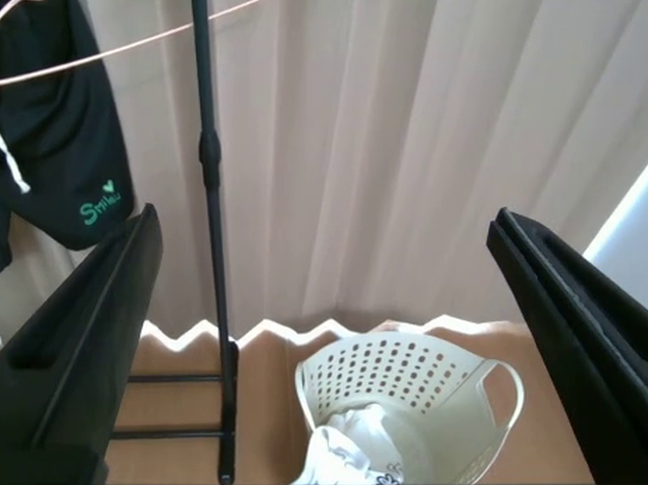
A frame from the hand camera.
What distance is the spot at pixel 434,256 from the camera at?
It's 1288 mm away.
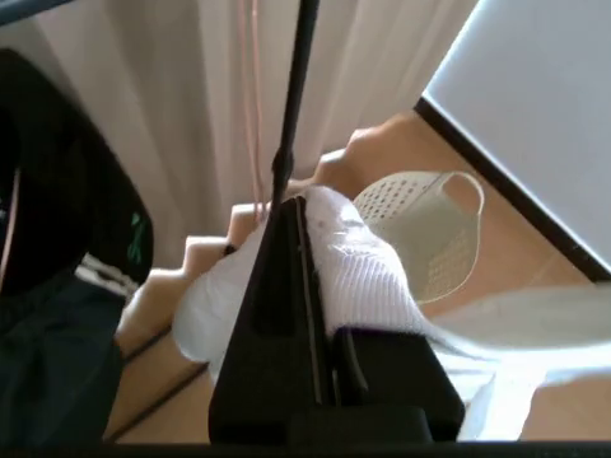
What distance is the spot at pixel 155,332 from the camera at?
It's 1297 mm away.
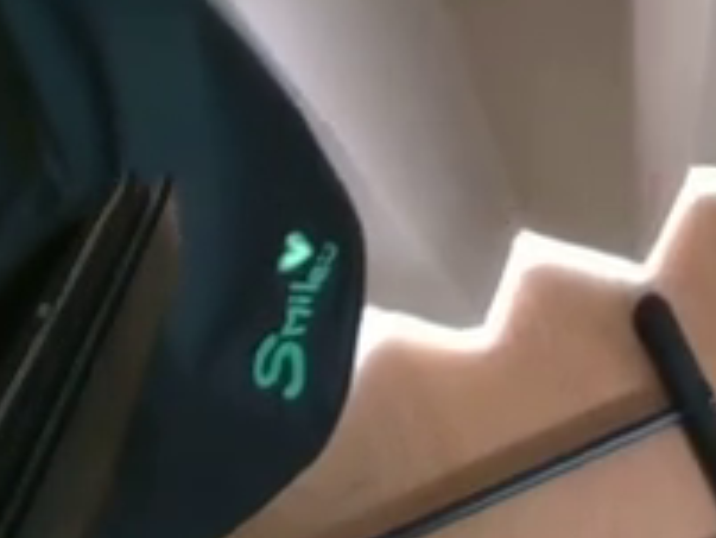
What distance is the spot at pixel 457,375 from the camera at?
It's 1244 mm away.
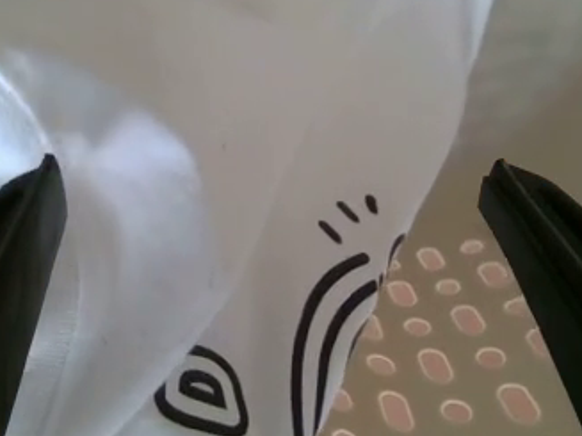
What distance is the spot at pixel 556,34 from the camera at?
It's 427 mm away.
